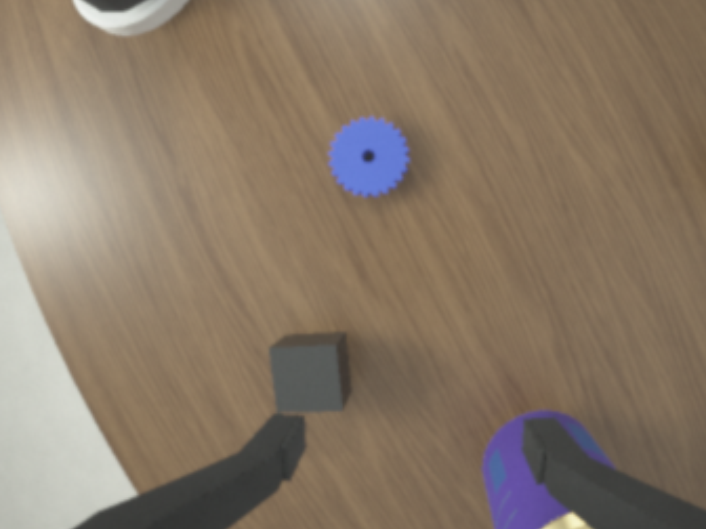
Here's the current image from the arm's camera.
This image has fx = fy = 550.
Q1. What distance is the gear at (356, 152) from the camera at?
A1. 11.2 in.

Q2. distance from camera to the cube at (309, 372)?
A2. 10.7 in.

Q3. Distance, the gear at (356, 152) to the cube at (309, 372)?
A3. 4.5 in.

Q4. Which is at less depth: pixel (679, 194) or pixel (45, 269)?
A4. Pixel (679, 194).

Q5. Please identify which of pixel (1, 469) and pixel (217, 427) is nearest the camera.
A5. Pixel (217, 427).

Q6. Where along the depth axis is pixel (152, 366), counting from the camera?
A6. 12.7 in.

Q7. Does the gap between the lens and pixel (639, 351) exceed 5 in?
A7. Yes.

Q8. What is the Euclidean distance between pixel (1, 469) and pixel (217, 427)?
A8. 52.5 in.

